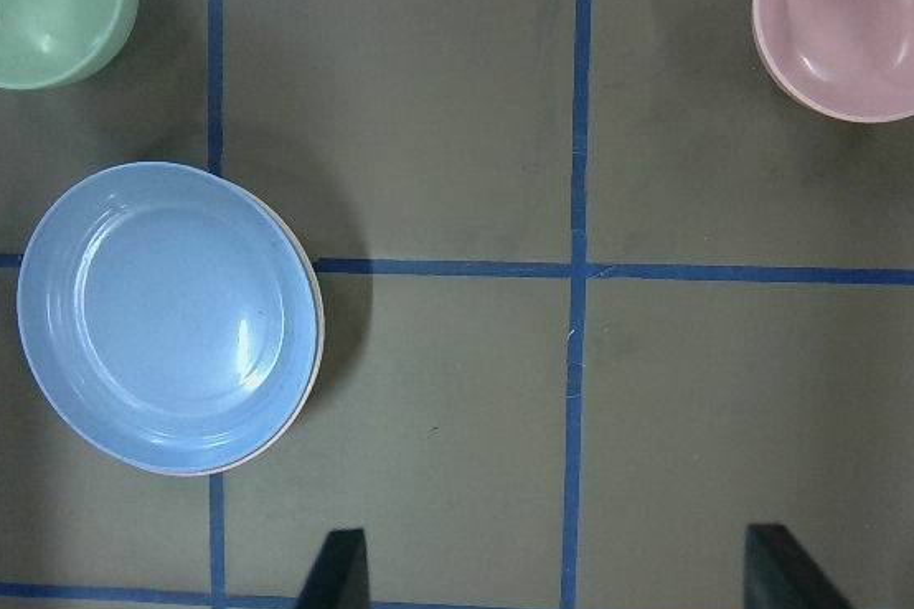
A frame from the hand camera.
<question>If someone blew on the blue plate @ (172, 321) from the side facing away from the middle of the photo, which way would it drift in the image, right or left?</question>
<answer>right</answer>
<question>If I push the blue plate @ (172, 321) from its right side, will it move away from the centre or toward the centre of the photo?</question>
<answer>away from the centre</answer>
